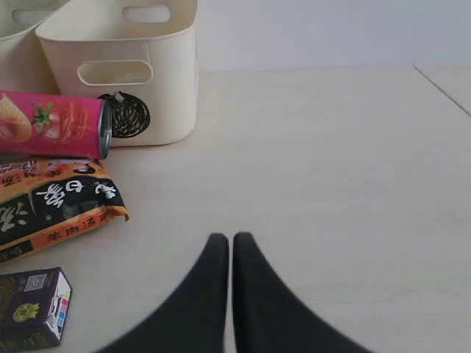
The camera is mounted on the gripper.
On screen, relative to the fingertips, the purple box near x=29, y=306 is lower.
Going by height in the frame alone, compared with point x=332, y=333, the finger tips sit higher.
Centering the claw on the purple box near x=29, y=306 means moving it 14.2 cm left and 11.4 cm down.
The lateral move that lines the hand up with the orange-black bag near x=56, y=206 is 15.5 cm left.
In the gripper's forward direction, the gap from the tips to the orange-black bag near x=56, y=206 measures 19.0 cm.
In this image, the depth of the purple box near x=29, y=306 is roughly 25.8 cm.
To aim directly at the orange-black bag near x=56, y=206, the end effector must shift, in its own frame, down.
